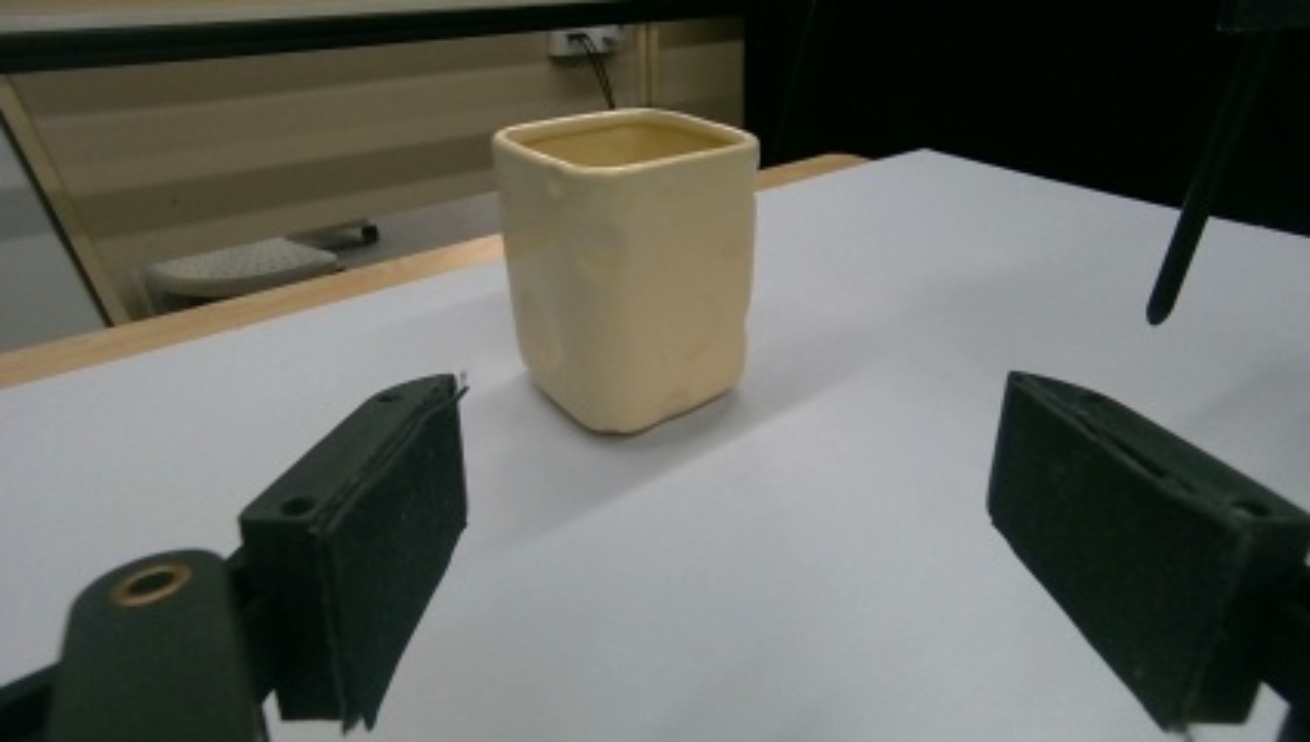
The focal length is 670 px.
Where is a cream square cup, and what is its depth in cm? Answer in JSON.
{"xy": [625, 183], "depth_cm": 21.2}
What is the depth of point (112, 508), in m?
0.242
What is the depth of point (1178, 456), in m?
0.072
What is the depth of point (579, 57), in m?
1.451
